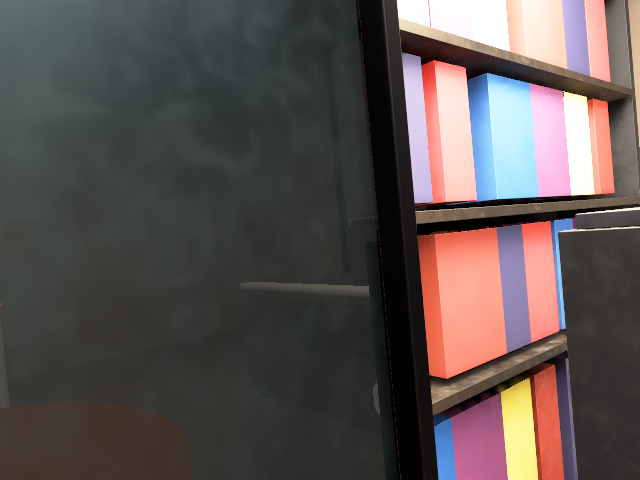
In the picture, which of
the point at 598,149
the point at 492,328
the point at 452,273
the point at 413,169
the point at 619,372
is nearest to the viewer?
the point at 619,372

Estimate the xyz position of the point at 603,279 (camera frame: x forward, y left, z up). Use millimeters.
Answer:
(729, -418, -58)

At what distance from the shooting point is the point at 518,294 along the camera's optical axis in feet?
4.909

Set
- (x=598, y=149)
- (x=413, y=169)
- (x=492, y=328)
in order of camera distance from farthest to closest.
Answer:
(x=598, y=149) > (x=492, y=328) > (x=413, y=169)

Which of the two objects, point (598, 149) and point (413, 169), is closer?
point (413, 169)

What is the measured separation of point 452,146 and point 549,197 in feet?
2.044

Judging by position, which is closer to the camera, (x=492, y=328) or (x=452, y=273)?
(x=452, y=273)

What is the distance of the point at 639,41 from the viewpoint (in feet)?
7.838

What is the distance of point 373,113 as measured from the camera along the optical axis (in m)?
0.324

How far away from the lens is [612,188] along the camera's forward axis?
1990 mm

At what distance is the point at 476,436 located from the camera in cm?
132.8

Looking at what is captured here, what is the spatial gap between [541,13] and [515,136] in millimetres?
490

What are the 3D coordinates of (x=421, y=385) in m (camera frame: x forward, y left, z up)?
(0.317, -0.065, -0.093)

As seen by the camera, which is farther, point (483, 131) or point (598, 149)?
point (598, 149)

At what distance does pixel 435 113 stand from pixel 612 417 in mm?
828

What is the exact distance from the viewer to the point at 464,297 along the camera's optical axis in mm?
1321

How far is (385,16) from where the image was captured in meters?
0.311

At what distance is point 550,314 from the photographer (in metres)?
1.618

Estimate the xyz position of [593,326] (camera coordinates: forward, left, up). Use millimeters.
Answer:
(745, -412, -130)

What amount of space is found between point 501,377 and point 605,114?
1.260m

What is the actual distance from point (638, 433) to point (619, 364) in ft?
0.324

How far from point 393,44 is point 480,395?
1291mm

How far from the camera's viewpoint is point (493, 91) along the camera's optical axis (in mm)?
1457
